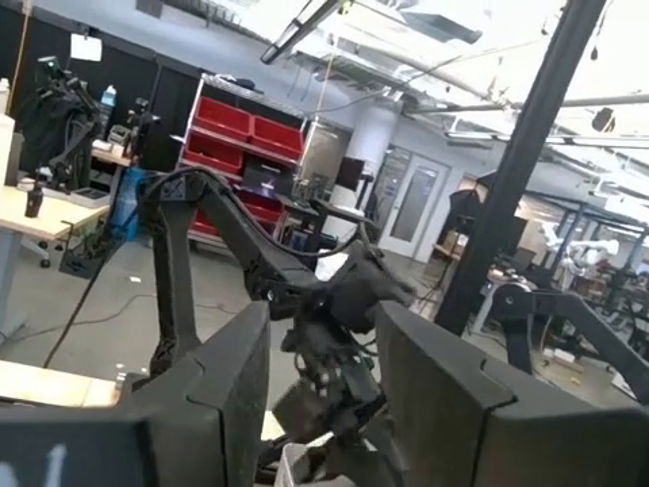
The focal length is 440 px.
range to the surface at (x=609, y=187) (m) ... 4.80
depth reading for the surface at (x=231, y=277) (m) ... 4.17
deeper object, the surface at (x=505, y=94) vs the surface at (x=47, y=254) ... surface at (x=505, y=94)
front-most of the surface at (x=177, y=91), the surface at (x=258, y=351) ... surface at (x=258, y=351)
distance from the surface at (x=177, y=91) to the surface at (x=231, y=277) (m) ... 1.82
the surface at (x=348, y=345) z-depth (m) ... 0.44
